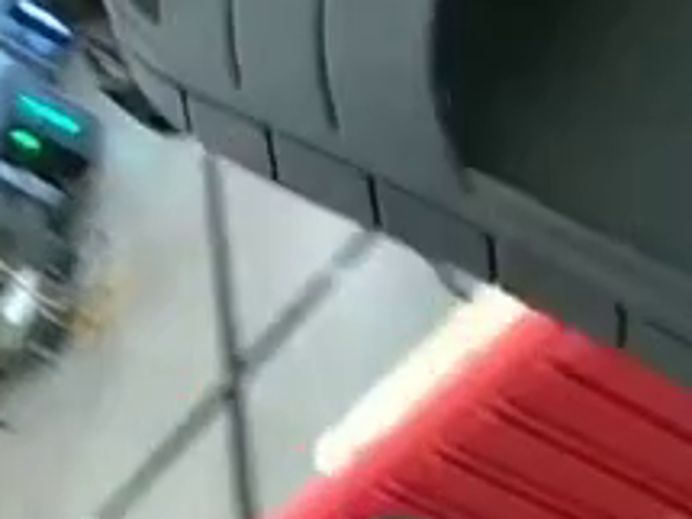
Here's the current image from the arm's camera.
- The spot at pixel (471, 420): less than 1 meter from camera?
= Yes
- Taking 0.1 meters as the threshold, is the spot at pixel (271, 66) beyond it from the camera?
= Yes
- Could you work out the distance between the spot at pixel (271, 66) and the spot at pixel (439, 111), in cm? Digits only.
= 3.5
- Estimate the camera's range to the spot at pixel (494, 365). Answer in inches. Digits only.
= 17.1
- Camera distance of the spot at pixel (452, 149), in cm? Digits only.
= 18.0
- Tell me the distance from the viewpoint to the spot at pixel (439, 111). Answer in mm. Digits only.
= 177
